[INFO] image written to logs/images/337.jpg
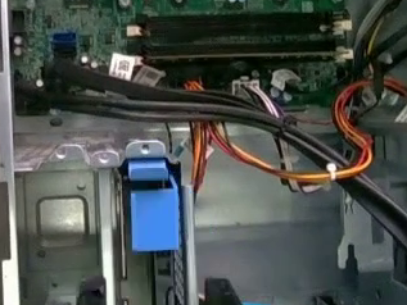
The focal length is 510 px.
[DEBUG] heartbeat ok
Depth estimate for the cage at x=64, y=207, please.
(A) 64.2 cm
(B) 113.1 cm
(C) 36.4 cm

C

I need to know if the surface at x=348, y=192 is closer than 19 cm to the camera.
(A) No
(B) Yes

A

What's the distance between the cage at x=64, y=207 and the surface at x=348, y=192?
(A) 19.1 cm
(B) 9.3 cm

A

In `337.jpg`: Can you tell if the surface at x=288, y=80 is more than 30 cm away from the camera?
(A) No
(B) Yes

B

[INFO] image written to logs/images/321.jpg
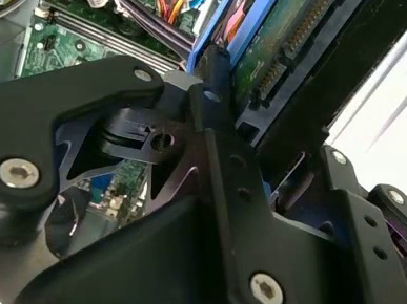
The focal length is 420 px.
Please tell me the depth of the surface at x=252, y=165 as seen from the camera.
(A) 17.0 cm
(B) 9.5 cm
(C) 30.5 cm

B

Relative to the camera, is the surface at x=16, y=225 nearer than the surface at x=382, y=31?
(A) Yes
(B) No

A

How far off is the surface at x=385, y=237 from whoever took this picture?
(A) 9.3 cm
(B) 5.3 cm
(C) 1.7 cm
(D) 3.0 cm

A

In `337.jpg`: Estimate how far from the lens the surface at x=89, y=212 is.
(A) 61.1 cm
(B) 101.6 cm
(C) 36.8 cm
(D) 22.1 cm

C

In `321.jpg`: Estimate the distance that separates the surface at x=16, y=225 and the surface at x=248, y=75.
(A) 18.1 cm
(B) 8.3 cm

B

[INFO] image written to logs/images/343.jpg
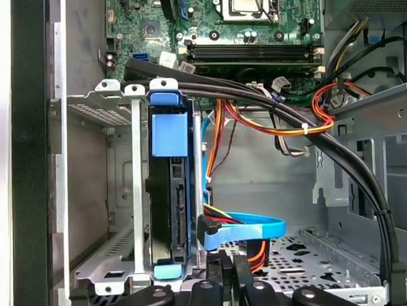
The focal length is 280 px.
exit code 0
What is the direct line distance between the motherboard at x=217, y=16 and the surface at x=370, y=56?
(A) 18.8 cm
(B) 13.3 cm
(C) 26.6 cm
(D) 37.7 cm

A

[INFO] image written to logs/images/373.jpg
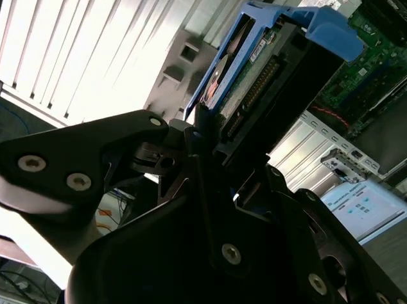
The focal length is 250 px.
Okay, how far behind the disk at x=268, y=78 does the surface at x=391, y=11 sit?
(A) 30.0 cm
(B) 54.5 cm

A

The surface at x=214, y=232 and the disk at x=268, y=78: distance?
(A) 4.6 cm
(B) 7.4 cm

B

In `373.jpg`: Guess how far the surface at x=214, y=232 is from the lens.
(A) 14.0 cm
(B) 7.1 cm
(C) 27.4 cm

B

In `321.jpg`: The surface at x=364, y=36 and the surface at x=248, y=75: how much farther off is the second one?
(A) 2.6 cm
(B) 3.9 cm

A

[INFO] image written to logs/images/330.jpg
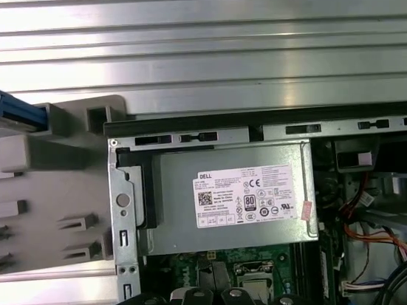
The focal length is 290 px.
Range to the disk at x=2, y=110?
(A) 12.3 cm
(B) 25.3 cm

B

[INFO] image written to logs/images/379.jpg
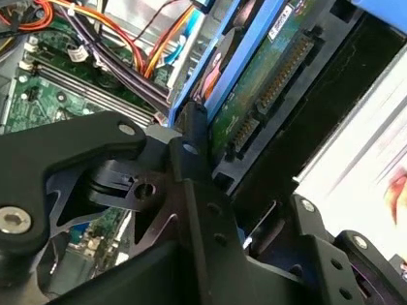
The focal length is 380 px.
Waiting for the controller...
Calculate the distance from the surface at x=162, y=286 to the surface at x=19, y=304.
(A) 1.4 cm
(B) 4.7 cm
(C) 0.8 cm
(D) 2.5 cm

D

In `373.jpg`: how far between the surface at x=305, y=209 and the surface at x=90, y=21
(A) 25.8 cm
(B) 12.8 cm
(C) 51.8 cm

C

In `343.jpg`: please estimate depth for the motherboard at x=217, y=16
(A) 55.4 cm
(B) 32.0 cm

B

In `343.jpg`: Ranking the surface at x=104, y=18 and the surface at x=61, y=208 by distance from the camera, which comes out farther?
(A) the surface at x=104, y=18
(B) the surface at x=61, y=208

A

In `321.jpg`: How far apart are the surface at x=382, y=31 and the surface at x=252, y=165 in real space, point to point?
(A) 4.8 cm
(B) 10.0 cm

A

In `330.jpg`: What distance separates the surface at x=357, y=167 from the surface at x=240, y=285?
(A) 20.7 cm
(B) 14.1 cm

A

